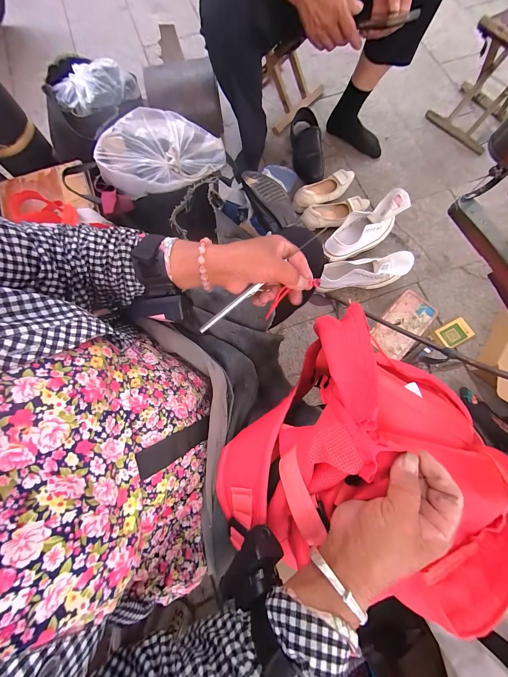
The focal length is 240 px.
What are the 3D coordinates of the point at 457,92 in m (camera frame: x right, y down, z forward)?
(0.795, -0.959, 0.939)

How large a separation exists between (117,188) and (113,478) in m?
0.65

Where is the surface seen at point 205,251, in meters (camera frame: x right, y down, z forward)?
(-0.052, -0.093, 0.258)

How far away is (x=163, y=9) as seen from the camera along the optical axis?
1.07 metres

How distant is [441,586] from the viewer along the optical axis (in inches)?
10.42

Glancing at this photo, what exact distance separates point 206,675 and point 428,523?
204 mm

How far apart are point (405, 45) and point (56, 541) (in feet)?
3.69

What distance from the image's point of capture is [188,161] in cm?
59.8

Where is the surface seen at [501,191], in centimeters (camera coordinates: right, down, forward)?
(80.4, -47.6, 78.0)

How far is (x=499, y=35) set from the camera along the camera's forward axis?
2.178 ft

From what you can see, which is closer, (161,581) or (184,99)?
(161,581)

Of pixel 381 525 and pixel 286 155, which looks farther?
pixel 286 155

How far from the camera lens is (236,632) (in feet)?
0.65

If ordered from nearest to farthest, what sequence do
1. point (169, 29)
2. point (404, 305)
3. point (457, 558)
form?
point (457, 558) < point (404, 305) < point (169, 29)

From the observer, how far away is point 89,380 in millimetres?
199

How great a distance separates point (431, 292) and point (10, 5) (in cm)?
210.9

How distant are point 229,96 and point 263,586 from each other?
3.554 ft

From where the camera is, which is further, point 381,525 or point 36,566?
point 381,525

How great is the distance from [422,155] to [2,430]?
1.29 meters

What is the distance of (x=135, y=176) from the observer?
57.0 cm

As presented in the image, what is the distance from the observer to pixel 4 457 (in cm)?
14.8

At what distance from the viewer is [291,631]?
0.18 meters

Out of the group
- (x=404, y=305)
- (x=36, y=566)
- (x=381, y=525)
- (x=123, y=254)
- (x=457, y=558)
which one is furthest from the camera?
(x=404, y=305)
